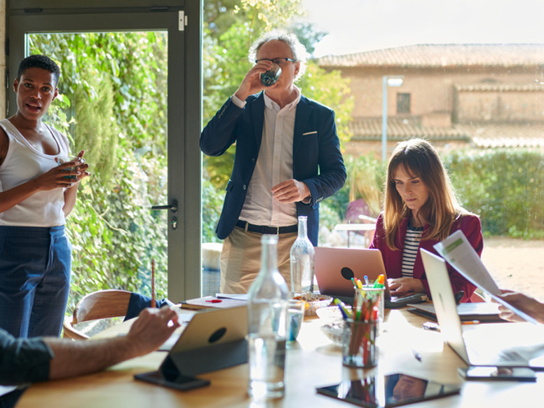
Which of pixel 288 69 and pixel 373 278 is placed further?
pixel 288 69

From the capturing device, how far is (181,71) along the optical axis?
140 inches

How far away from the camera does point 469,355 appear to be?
1.37 metres

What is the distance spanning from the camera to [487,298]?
333 cm

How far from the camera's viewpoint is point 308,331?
5.47 feet

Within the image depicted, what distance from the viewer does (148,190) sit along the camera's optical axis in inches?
143

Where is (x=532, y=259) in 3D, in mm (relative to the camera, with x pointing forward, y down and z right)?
(3622, 334, 1560)

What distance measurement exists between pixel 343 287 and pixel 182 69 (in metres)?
1.96

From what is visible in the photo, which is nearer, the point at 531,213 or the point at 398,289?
the point at 398,289

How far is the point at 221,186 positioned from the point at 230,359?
2.43m

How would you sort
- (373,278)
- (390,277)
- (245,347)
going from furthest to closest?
(390,277) → (373,278) → (245,347)

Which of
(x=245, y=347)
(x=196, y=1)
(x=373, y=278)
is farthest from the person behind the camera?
(x=196, y=1)

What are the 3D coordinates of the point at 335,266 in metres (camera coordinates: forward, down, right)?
(2.08, 0.22, 0.22)

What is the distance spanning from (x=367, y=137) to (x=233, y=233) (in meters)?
1.27

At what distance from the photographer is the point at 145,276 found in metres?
3.72

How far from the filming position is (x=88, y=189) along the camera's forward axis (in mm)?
3620

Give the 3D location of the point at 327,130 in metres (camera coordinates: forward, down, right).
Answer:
(2.94, -0.36, 0.27)

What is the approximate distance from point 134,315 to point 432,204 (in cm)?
127

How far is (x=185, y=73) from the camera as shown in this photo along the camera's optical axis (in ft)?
11.7

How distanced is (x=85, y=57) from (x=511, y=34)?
8.31 ft

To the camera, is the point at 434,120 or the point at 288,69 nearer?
the point at 288,69

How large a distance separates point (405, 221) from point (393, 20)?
64.8 inches

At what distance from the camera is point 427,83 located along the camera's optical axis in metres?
3.69
